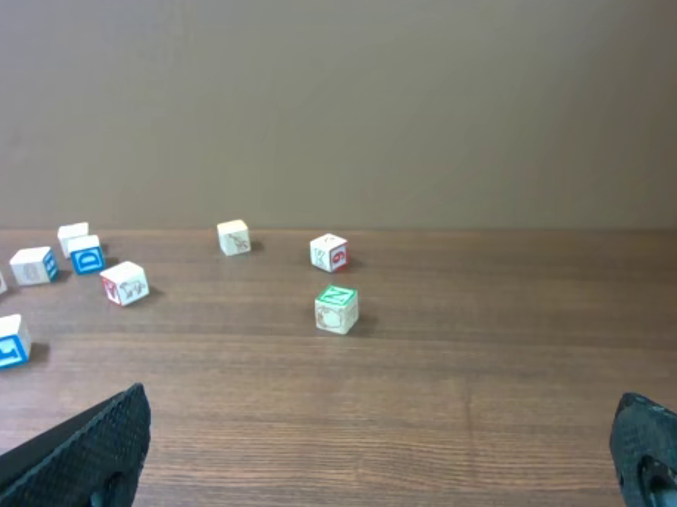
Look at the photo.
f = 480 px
Left or right of the claw is the cat-faced cube at <124, 278>? left
would 14 cm of forward travel leave the gripper short of the cat-faced cube at <124, 278> Yes.
